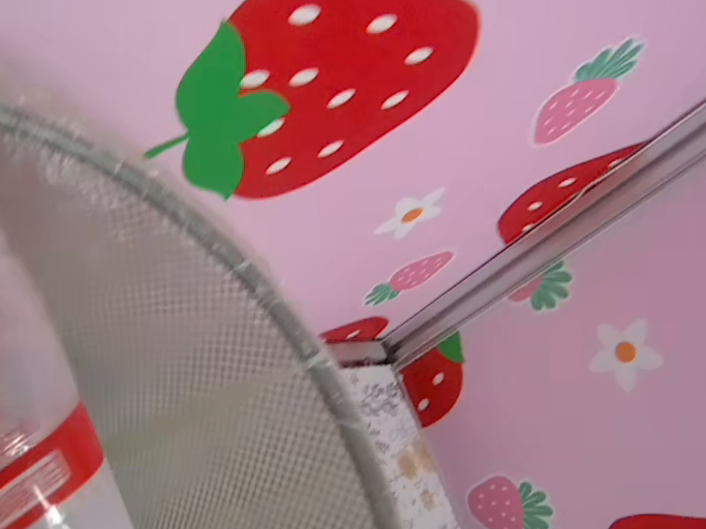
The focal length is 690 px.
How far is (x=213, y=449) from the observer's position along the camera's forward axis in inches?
10.48

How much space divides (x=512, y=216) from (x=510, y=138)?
0.138m

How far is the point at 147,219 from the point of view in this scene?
0.239m

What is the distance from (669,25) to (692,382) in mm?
297

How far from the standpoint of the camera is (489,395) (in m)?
0.789

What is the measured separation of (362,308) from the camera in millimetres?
736

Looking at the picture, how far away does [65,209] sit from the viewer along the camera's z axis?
22.8 cm

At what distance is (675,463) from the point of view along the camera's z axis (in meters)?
0.672

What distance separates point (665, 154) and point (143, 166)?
1.838ft

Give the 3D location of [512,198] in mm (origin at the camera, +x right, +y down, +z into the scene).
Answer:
(133, -50, 663)

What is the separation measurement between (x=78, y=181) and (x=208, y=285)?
0.188 feet

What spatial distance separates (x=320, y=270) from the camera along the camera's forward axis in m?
0.617

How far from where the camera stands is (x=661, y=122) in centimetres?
65.6

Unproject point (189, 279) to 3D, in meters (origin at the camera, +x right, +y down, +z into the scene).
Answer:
(-0.061, 0.006, 0.248)

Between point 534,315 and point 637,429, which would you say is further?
point 534,315

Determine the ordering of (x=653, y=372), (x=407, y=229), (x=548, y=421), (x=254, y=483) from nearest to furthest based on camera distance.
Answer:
(x=254, y=483) → (x=407, y=229) → (x=653, y=372) → (x=548, y=421)

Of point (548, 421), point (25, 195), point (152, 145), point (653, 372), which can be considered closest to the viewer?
point (25, 195)

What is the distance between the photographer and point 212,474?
267 millimetres

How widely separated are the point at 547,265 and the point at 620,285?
70 mm

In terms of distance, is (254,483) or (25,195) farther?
(254,483)

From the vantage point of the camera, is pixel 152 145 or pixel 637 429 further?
pixel 637 429

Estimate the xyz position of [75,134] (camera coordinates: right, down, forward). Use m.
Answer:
(-0.092, -0.039, 0.219)

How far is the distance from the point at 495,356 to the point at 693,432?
194 millimetres
